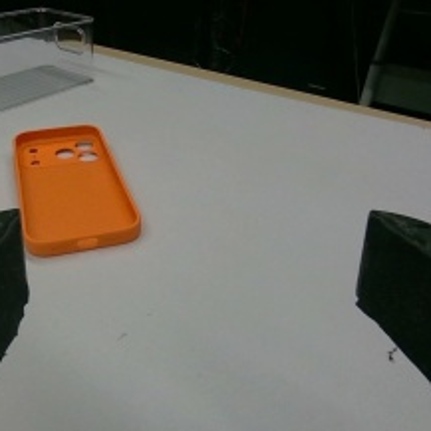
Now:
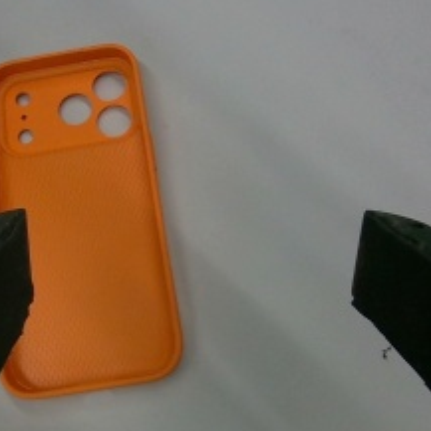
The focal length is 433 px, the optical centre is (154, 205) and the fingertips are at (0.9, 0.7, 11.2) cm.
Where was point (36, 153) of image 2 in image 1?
[42, 167]
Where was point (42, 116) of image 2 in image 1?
[45, 156]
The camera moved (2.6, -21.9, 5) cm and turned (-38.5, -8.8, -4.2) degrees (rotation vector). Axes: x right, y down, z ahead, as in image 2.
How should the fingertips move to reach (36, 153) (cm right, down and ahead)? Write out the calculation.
In image 1: (42, 167)
Lens distortion: small
With the camera's turn undone = (42, 167) rotated by (38.5, 8.8, 4.2) degrees = (103, -208)
Shift in y = -208 − 153 = -361 px
Pixels from centre = -208 − 205 = -413 px
Depth = (focal length × move down − pixels from centre × move ahead) / shift = (433 × (-21.9) − (-413) × 5) / (-361) = (-9482.7 − (-2065)) / (-361) = -7417.7 / (-361) = 20.5 cm
Right of the camera = (x − centre x) × depth / focal length = (36 − 154) × 20.5 / 433 = -5.6 cm
Down from the camera = (y − centre y) × depth / focal length = (153 − 205) × 20.5 / 433 = -2.5 cm
From the fingertips = (right, down, depth) − fingertips = (-5.6, -2.5, 20.5) − (0.9, 0.7, 11.2) = (-6.5, -3.2, 9.3) cm
If I closed now, would that point be between the fingertips? no
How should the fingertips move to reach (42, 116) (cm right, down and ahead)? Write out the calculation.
In image 1: (45, 156)
Lens distortion: small
With the camera's turn undone = (45, 156) rotated by (38.5, 8.8, 4.2) degrees = (106, -229)
Shift in y = -229 − 116 = -345 px
Pixels from centre = -229 − 205 = -434 px
Depth = (focal length × move down − pixels from centre × move ahead) / shift = (433 × (-21.9) − (-434) × 5) / (-345) = (-9482.7 − (-2170)) / (-345) = -7312.7 / (-345) = 21.2 cm
Right of the camera = (x − centre x) × depth / focal length = (42 − 154) × 21.2 / 433 = -5.5 cm
Down from the camera = (y − centre y) × depth / focal length = (116 − 205) × 21.2 / 433 = -4.4 cm
From the fingertips = (right, down, depth) − fingertips = (-5.5, -4.4, 21.2) − (0.9, 0.7, 11.2) = (-6.4, -5.1, 10.0) cm
If I closed now, would that point be between the fingertips? no
